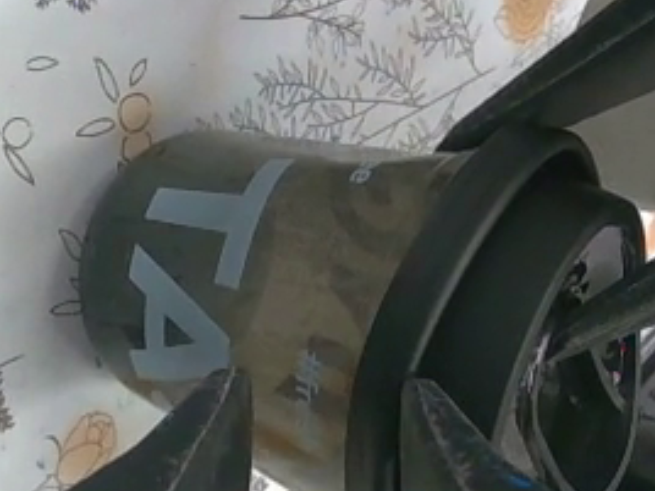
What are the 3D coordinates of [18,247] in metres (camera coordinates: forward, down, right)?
(0.201, 0.001, -0.065)

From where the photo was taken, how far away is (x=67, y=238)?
0.693ft

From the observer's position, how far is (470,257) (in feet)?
0.485

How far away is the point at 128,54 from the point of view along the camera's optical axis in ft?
0.703

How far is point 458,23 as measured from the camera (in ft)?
1.070

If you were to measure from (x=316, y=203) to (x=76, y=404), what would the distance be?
0.090m

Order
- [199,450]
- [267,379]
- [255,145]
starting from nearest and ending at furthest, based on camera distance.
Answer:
[199,450]
[267,379]
[255,145]

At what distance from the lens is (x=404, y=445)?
0.408 feet

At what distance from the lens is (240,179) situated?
18.7 cm

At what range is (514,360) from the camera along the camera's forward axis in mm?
145

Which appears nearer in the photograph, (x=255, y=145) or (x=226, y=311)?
(x=226, y=311)

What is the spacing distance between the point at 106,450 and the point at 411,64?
15.3cm

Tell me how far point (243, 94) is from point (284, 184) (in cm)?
7.5

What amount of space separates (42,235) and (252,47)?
7.6cm

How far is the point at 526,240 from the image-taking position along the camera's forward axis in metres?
0.152

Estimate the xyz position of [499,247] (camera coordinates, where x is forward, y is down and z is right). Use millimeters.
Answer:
(152, 0, 27)

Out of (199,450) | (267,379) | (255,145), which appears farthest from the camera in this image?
(255,145)

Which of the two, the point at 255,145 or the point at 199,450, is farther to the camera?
the point at 255,145

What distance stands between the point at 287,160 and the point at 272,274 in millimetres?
29

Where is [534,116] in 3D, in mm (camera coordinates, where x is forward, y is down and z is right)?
(175, -23, 38)

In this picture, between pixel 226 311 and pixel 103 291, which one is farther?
pixel 103 291

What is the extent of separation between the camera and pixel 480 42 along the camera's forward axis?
340mm

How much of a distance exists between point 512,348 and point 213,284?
0.193 ft
